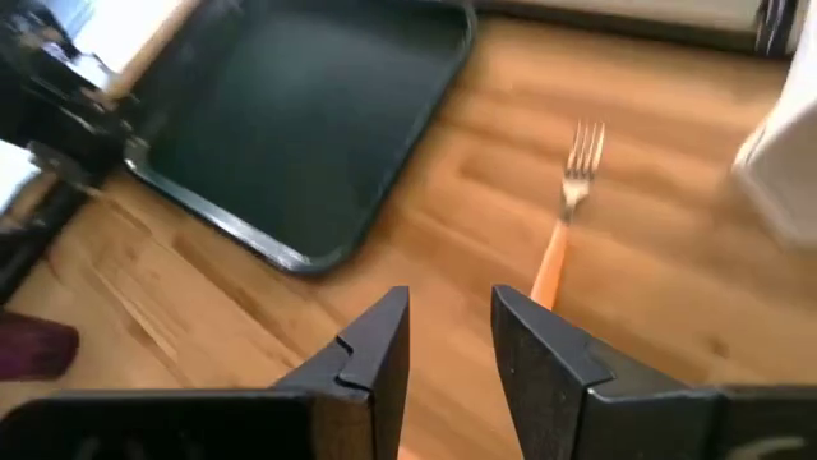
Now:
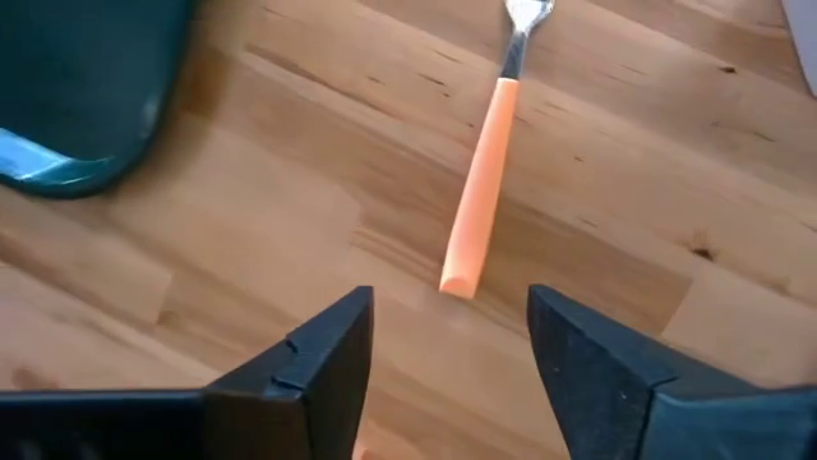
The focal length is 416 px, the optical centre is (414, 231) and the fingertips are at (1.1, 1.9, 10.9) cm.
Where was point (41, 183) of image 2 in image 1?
[288, 266]
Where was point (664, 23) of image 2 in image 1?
[669, 200]
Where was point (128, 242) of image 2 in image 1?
[322, 310]
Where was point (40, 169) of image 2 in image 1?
[288, 259]
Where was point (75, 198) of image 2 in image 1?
[303, 278]
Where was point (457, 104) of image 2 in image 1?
[534, 243]
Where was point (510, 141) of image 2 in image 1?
[564, 260]
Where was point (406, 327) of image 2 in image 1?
[480, 379]
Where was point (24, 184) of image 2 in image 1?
[277, 264]
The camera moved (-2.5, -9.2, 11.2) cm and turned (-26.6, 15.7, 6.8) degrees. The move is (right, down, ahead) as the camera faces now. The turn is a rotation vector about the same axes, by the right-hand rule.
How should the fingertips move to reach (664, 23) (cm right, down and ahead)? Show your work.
Same point in image 1: (669, 200)
Lens distortion: small
Corrected for the turn = (669, 200) rotated by (26.6, -15.7, -6.8) degrees = (541, -26)
Disparity in x = 541 - 664 = -123 px
Pixels from centre = 541 - 414 = 127 px
Depth = (focal length * move right - pixels from centre * move ahead) / disparity = (416 * (-2.5) - 127 * 11.2) / (-123) = (-1040 - 1422.4) / (-123) = -2462.4 / (-123) = 20.0 cm
Right of the camera = (x - centre x) * depth / focal length = (664 - 414) * 20.0 / 416 = 12.0 cm
Down from the camera = (y - centre y) * depth / focal length = (23 - 231) * 20.0 / 416 = -10.0 cm
Offset = (right, down, depth) - fingertips = (12.0, -10.0, 20.0) - (1.1, 1.9, 10.9) = (10.9, -11.9, 9.1) cm
Is that point where the fingertips would close? no
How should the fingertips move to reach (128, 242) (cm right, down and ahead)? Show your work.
Same point in image 1: (322, 310)
Lens distortion: small
Corrected for the turn = (322, 310) rotated by (26.6, -15.7, -6.8) degrees = (186, 130)
Disparity in y = 130 - 242 = -112 px
Pixels from centre = 130 - 231 = -101 px
Depth = (focal length * move down - pixels from centre * move ahead) / disparity = (416 * (-9.2) - (-101) * 11.2) / (-112) = (-3827.2 - (-1131.2)) / (-112) = -2696 / (-112) = 24.1 cm
Right of the camera ≈ -16.8 cm
Down from the camera ≈ 0.6 cm
Offset = (right, down, depth) - fingertips = (-16.8, 0.6, 24.1) - (1.1, 1.9, 10.9) = (-17.9, -1.3, 13.2) cm
Is that point where the fingertips would close? no
